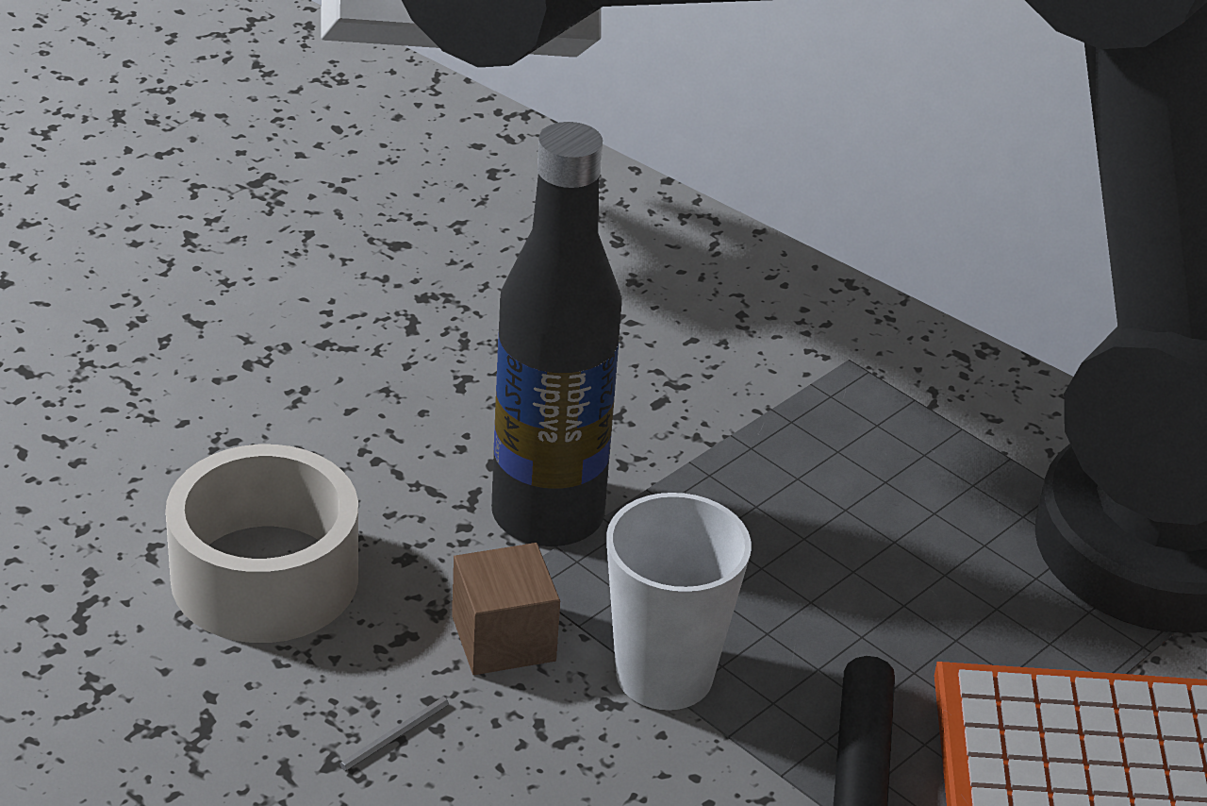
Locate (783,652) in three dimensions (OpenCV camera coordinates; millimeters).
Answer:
(89, 124, 1227)

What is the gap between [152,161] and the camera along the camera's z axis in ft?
5.012

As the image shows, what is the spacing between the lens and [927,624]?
1.248 meters

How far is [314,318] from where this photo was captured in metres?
1.415

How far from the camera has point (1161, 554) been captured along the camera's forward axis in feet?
4.093

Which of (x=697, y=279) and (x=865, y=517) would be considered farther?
(x=697, y=279)

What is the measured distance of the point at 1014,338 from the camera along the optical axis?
174.0 cm

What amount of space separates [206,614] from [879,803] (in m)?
0.340

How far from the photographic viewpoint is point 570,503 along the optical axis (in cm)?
126.0

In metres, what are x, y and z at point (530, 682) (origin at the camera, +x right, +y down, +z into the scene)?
(-0.036, 0.136, 1.202)

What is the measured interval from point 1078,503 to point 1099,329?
1.430 feet

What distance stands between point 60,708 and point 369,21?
402 millimetres

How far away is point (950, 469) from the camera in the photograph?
4.407ft

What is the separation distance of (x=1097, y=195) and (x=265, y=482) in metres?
0.650

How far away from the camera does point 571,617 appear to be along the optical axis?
123.7 centimetres

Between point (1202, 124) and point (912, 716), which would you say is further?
point (912, 716)

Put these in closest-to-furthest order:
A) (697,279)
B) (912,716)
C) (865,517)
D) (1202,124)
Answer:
(1202,124)
(912,716)
(865,517)
(697,279)

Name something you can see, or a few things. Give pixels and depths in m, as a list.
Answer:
- cup [668, 619]: 1.143 m
- cube [505, 608]: 1.181 m
